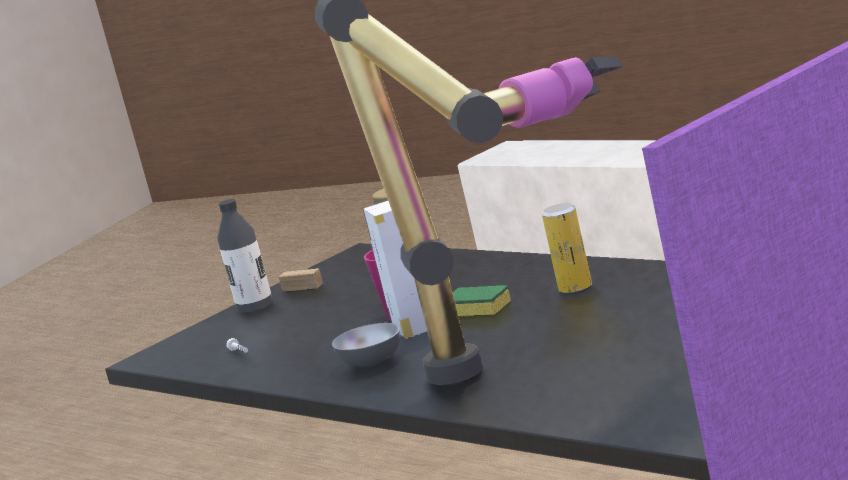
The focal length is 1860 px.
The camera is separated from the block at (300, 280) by 323cm.
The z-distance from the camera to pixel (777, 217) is 220cm.
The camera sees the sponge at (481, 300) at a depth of 286cm.
